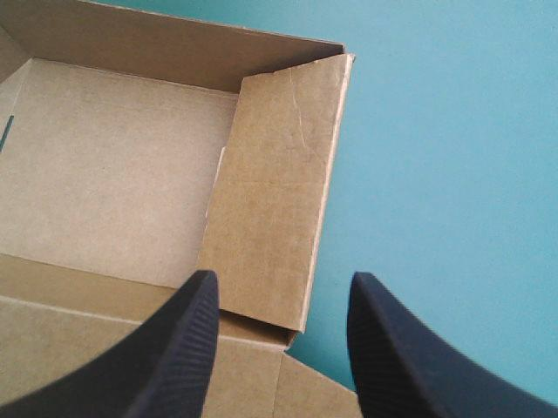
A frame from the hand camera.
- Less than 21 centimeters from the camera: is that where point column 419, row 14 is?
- No
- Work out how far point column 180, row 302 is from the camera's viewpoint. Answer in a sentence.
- The range from the camera to point column 180, row 302 is 9.7 centimeters.
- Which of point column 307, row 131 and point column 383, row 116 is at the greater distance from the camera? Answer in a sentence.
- Of point column 307, row 131 and point column 383, row 116, the more remote from the camera is point column 383, row 116.
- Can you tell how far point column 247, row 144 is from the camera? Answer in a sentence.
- Along the camera's viewing axis, point column 247, row 144 is 32.0 centimeters out.
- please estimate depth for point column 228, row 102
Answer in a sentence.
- The range from the camera to point column 228, row 102 is 38.6 centimeters.
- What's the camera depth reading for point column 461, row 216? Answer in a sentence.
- The depth of point column 461, row 216 is 36.4 centimeters.
